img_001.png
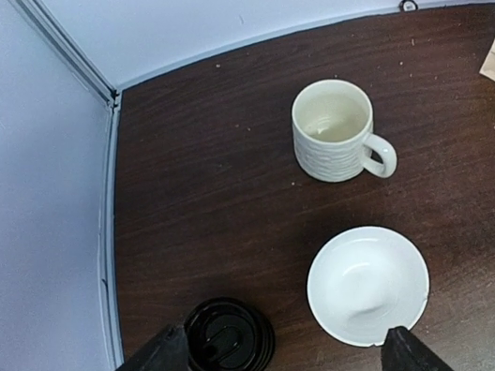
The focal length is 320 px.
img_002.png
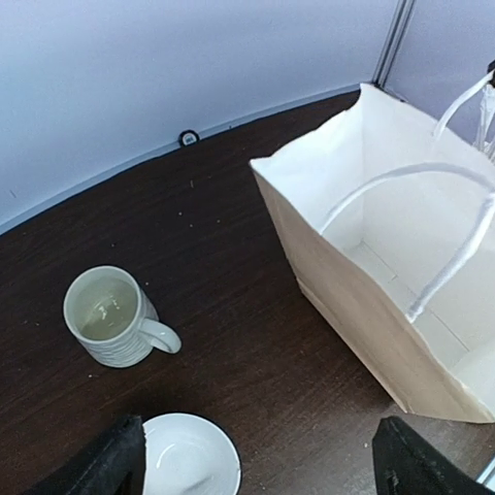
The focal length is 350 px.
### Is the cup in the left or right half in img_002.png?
left

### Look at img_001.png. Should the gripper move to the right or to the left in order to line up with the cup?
right

